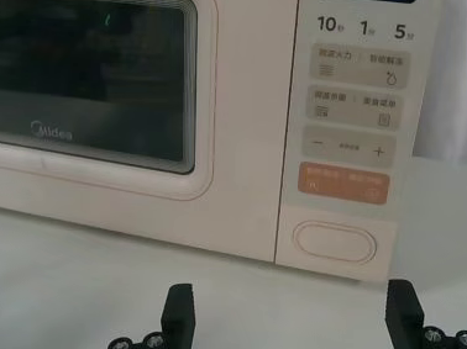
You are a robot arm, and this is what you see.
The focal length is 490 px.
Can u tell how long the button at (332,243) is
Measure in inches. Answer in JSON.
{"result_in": 2.2}
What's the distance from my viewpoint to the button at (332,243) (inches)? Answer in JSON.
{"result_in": 13.1}
